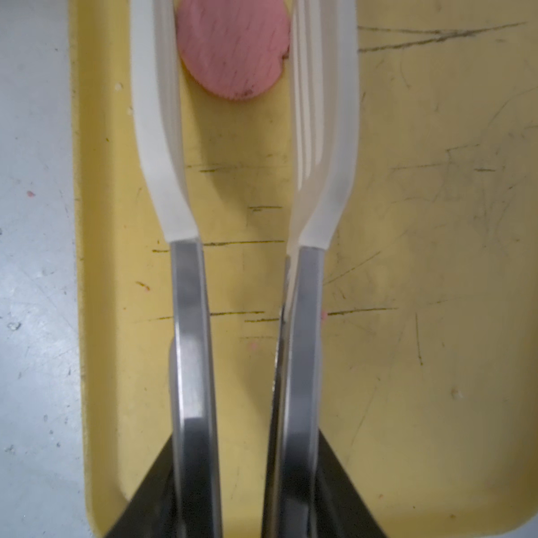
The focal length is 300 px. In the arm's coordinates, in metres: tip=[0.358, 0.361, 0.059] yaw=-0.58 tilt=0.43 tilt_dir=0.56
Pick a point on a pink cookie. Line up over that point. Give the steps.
Pink cookie: pixel (232, 34)
Going straight down, the gripper lands at: (231, 387)
Error right in the image ≈ -0.002 m
Error up in the image ≈ 0.129 m
Image right, in the arm's axes = (cos(yaw), sin(yaw)) = (cos(-0.58), sin(-0.58)) = (0.836, -0.548)
Image up, in the arm's axes = (-sin(yaw), cos(yaw)) = (0.548, 0.836)
Move = error right × image right + error up × image up = -0.002 × (0.836, -0.548) + 0.129 × (0.548, 0.836) = (0.069, 0.109) m
Target = tip + move = (0.358, 0.361) + (0.069, 0.109) = (0.427, 0.470) m
Distance to move = √(0.069² + 0.109²) = 0.129 m
Lined up before the move (within 0.02 m)? 0.129 ≥ 0.02, so no
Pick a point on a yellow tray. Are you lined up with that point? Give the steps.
Yellow tray: pixel (460, 256)
Going straight down, the gripper lands at: (231, 387)
Error right in the image ≈ 0.106 m
Error up in the image ≈ 0.054 m
Image right, in the arm's axes = (cos(yaw), sin(yaw)) = (cos(-0.58), sin(-0.58)) = (0.836, -0.548)
Image up, in the arm's axes = (-sin(yaw), cos(yaw)) = (0.548, 0.836)
Move = error right × image right + error up × image up = 0.106 × (0.836, -0.548) + 0.054 × (0.548, 0.836) = (0.118, -0.013) m
Target = tip + move = (0.358, 0.361) + (0.118, -0.013) = (0.476, 0.348) m
Distance to move = √(0.118² + (-0.013)²) = 0.119 m
Lined up (within 0.02 m)? 0.119 ≥ 0.02, so no
